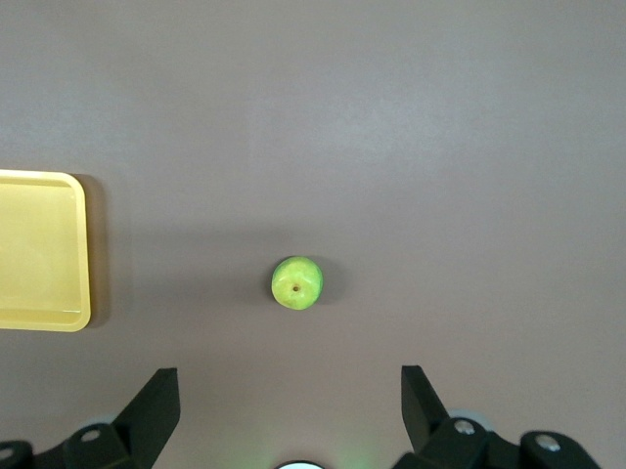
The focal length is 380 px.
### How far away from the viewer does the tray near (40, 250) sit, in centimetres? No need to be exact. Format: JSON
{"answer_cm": 63}

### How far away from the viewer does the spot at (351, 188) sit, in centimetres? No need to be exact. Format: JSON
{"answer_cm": 61}

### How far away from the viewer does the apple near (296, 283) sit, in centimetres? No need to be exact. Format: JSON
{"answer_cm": 57}

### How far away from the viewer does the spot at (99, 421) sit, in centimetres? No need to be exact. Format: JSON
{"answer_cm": 69}

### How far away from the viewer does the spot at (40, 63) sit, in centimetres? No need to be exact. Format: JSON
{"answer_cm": 58}

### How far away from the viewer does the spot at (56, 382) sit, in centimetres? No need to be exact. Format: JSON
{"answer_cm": 68}

